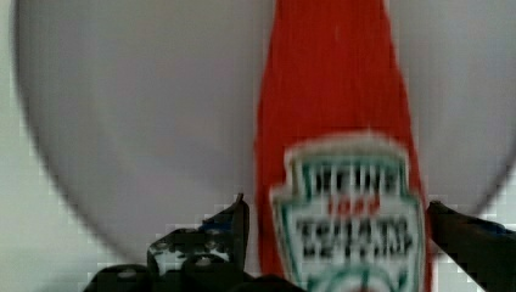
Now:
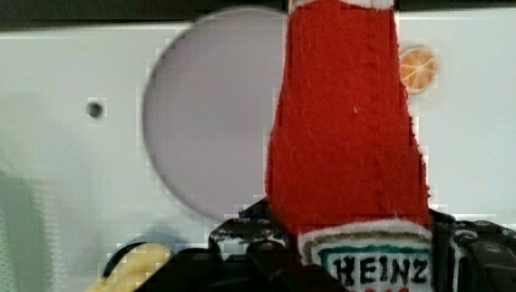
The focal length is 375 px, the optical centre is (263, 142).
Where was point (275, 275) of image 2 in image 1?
on the gripper
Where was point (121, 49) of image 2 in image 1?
out of view
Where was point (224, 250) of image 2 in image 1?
on the gripper
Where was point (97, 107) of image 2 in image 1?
out of view
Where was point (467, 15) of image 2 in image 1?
out of view
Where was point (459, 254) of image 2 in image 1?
on the gripper
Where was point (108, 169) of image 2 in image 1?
out of view
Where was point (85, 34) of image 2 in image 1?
out of view
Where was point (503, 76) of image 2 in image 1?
out of view
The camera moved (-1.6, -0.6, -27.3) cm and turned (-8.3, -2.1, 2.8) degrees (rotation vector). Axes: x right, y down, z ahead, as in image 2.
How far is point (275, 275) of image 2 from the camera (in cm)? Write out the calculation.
Match in image 1: it moves with the camera, so can't triangulate
Depth: about 9.1 cm
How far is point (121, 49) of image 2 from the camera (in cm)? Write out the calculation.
Match in image 1: out of view, so can't triangulate
Depth: about 42.0 cm
